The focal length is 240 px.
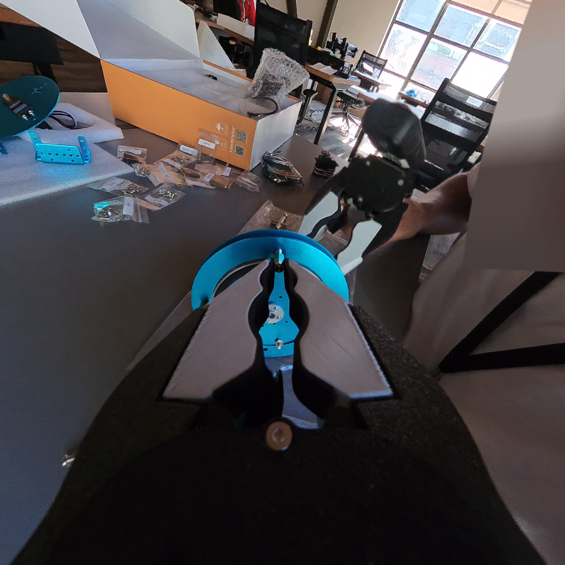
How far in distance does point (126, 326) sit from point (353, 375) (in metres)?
0.210

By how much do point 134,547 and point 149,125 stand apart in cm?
57.8

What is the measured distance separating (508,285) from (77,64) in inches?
157.56

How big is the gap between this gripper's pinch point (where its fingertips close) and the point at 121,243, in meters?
0.214

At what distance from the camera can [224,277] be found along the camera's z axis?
0.540ft

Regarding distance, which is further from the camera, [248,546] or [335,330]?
[335,330]

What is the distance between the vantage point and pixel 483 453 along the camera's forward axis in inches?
8.73

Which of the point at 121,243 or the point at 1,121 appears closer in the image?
the point at 121,243

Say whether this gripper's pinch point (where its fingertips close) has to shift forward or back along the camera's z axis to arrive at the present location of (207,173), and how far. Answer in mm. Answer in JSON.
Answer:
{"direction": "forward", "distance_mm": 248}

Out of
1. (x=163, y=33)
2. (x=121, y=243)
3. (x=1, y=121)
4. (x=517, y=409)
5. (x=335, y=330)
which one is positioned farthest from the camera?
(x=163, y=33)

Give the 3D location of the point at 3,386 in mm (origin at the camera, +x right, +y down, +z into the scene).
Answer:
(-187, 70, 159)

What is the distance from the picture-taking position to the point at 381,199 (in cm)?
25.7

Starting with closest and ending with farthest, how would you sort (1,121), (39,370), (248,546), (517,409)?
(248,546) < (39,370) < (517,409) < (1,121)

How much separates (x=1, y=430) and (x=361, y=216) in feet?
1.225

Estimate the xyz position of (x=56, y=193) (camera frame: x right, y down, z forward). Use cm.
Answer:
(-27.4, -10.8, 28.7)

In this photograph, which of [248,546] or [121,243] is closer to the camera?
[248,546]

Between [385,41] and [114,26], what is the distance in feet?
19.535

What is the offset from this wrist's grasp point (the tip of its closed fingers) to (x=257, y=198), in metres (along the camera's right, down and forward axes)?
(-0.042, -0.128, 0.250)

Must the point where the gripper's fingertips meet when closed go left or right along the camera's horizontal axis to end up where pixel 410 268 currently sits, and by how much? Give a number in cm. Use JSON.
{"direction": "right", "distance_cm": 21.1}

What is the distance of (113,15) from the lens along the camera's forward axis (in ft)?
1.811

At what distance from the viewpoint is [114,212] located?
0.946ft

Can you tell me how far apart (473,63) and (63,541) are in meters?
6.538

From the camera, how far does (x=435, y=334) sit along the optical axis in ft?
1.047

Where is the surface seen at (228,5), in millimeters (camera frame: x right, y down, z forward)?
(-700, -3609, 3091)

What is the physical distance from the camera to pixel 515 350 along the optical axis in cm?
22.2

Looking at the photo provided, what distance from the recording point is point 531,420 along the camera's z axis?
200 millimetres

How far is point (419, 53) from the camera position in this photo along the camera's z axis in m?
4.311
